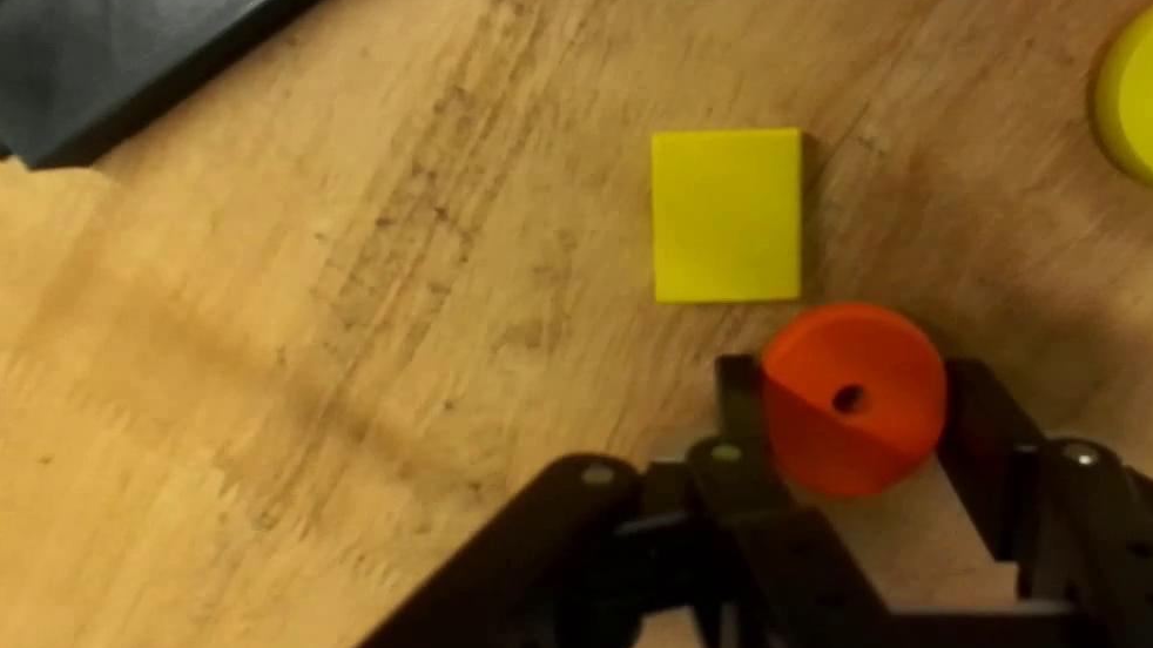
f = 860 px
Please work out how wide the yellow block seen at (728, 215) is. Measure in m.
approximately 0.028 metres
Say the depth of the yellow block seen at (728, 215). Measure in m.
approximately 0.159 metres
